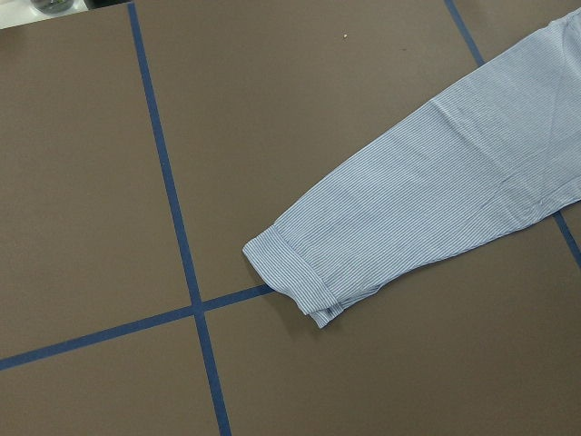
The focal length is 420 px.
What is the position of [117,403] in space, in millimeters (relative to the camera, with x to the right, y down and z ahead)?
(-161, 170, 391)

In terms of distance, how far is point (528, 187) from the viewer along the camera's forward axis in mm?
470

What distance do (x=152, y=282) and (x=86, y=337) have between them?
0.257ft

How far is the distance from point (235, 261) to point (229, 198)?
7.0 cm

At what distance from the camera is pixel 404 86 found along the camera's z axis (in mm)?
510

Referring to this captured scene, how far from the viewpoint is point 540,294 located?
17.11 inches

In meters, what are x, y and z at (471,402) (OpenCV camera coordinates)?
(0.171, 0.173, 0.400)

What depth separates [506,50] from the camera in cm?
52.9

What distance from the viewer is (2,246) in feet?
1.42

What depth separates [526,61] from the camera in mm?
526

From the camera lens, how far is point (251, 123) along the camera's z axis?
48.7 centimetres

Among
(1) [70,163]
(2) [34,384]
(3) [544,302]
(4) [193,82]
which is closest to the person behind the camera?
(2) [34,384]

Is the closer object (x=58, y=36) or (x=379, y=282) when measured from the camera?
(x=379, y=282)

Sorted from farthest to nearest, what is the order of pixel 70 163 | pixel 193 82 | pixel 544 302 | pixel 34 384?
1. pixel 193 82
2. pixel 70 163
3. pixel 544 302
4. pixel 34 384

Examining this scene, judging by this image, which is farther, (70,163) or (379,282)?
(70,163)

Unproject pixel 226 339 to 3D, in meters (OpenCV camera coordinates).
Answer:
(-0.063, 0.116, 0.412)

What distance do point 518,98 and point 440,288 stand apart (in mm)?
259

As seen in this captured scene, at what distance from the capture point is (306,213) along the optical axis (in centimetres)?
45.1

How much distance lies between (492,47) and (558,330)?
1.139 ft

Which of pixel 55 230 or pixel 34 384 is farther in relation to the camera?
pixel 55 230

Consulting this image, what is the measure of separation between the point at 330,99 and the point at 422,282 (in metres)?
0.23

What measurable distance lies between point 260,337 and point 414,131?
0.29 meters

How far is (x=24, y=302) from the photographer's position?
417 millimetres
